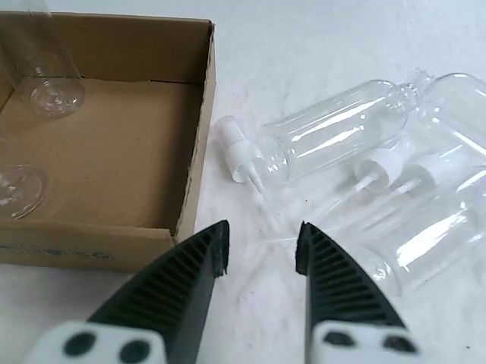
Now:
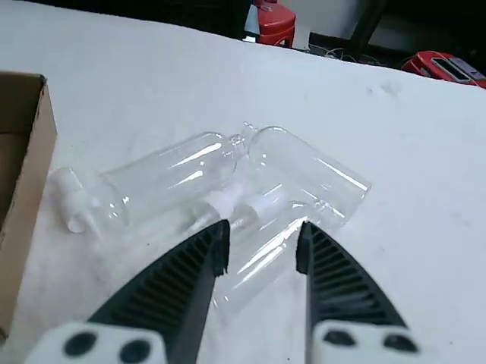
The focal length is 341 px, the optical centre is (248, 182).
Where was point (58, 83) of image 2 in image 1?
[216, 30]
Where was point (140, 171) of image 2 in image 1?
[296, 122]
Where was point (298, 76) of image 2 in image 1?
[481, 10]
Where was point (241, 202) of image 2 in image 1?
[413, 162]
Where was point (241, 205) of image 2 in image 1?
[413, 167]
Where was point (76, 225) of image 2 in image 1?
[239, 175]
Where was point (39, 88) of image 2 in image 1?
[209, 34]
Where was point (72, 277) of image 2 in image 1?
[237, 225]
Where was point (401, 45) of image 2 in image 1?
out of view
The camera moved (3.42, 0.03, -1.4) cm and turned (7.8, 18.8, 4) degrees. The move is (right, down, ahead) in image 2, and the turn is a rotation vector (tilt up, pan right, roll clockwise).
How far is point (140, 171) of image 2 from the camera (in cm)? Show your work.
In image 1: (296, 122)
Lens distortion: small
With the camera's turn undone = (296, 122) rotated by (-7.8, -18.8, -4) degrees = (180, 170)
Disparity in x = 180 - 140 = 40 px
Pixels from centre = 180 - 248 = -68 px
Depth = (focal length * move right - pixels from centre * move ahead) / disparity = (341 * 3.42 - (-68) * (-1.4)) / 40 = (1166.22 - 95.2) / 40 = 1071.02 / 40 = 26.8 cm
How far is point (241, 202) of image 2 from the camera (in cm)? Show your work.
In image 1: (413, 162)
Lens distortion: small
With the camera's turn undone = (413, 162) rotated by (-7.8, -18.8, -4) degrees = (290, 202)
Disparity in x = 290 - 241 = 49 px
Pixels from centre = 290 - 248 = 42 px
Depth = (focal length * move right - pixels from centre * move ahead) / disparity = (341 * 3.42 - 42 * (-1.4)) / 49 = (1166.22 - (-58.8)) / 49 = 1225.02 / 49 = 25.0 cm
